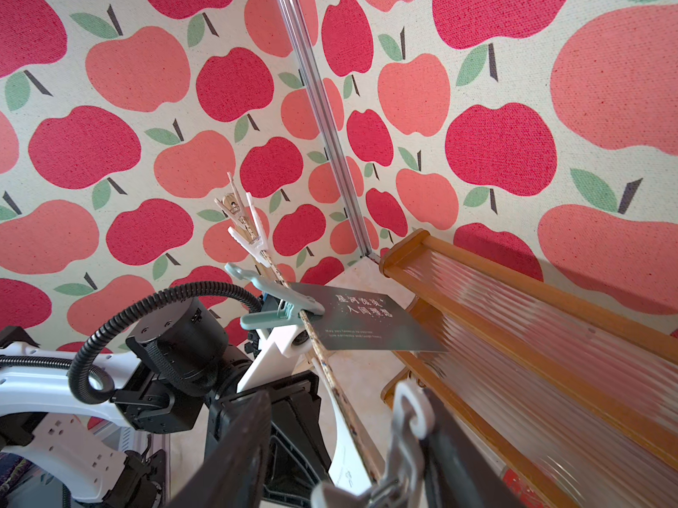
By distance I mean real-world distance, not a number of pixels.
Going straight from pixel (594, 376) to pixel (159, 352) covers 39 cm.
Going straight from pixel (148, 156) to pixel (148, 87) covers 14 cm.
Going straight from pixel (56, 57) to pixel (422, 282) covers 77 cm.
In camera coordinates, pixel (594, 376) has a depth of 26 cm.
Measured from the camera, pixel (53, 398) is 31 cm away.
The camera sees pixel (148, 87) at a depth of 61 cm.
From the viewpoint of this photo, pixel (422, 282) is 42 cm away.
